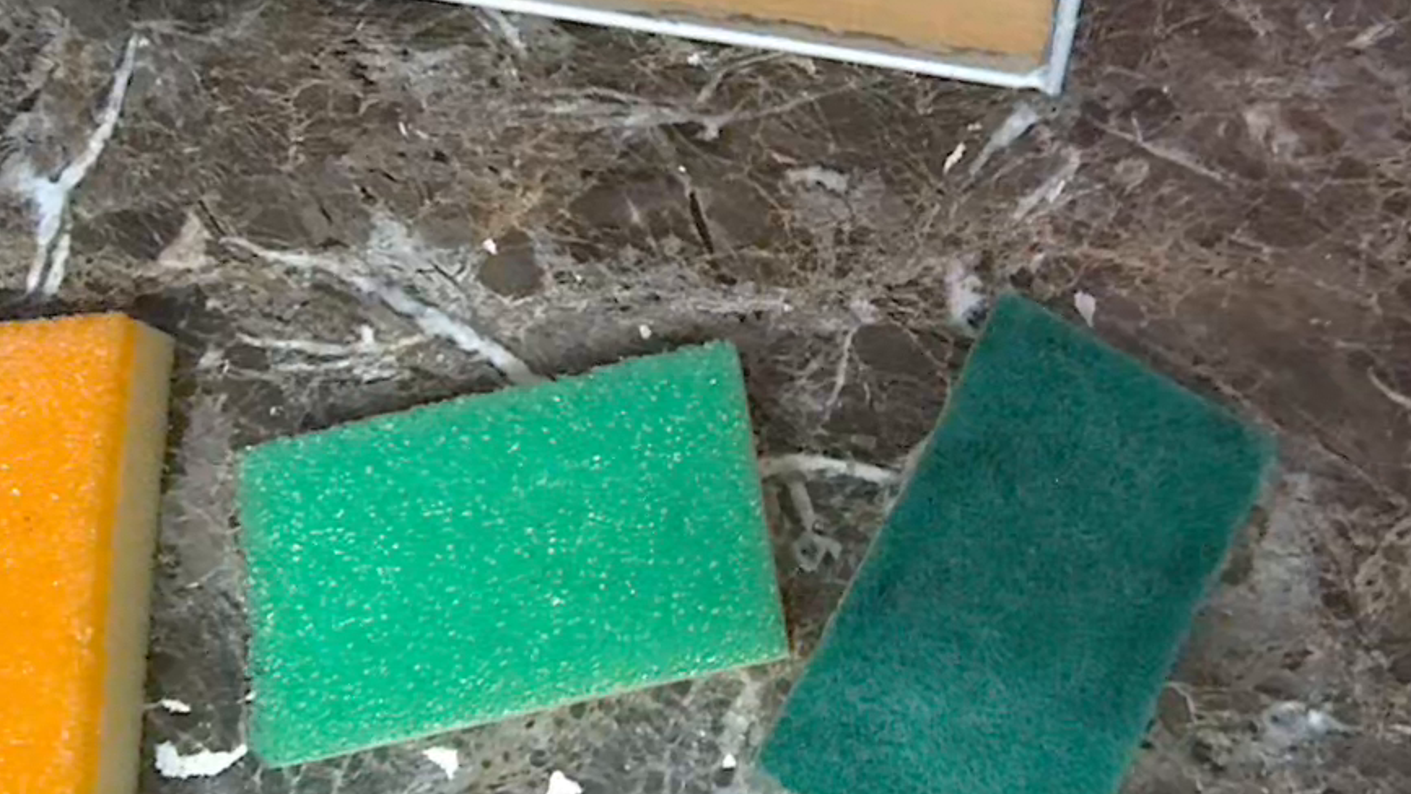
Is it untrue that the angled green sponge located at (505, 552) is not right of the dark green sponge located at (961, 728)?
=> no
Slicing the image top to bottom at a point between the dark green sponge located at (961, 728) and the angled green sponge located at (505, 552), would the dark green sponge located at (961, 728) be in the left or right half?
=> right
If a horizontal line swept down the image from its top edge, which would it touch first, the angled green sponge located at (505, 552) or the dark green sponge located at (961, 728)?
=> the angled green sponge
